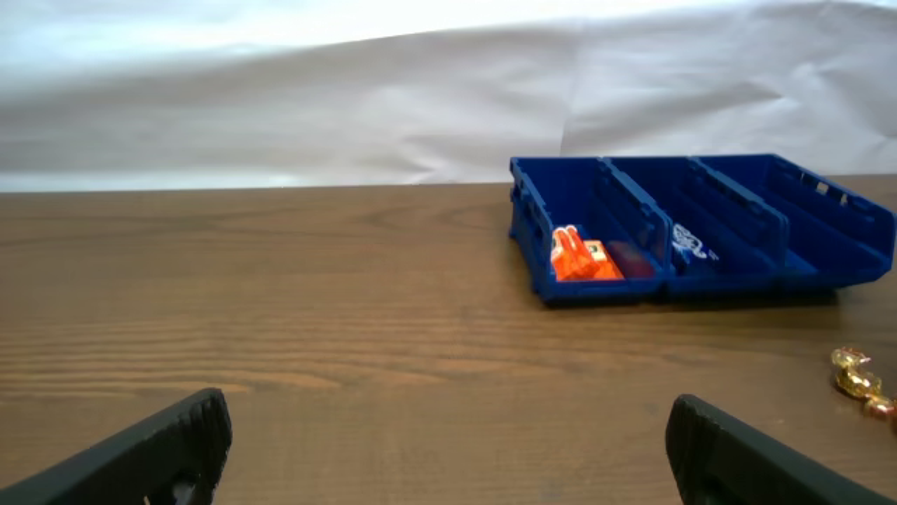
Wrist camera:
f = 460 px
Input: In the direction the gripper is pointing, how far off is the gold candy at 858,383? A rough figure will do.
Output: Measured along the approach axis, the fingertips are short of the gold candy at 858,383 by 18 cm.
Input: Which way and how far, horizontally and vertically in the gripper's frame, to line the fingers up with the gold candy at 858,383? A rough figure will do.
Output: Aligning the claw with the gold candy at 858,383 in the gripper frame takes 28 cm right and 14 cm down.
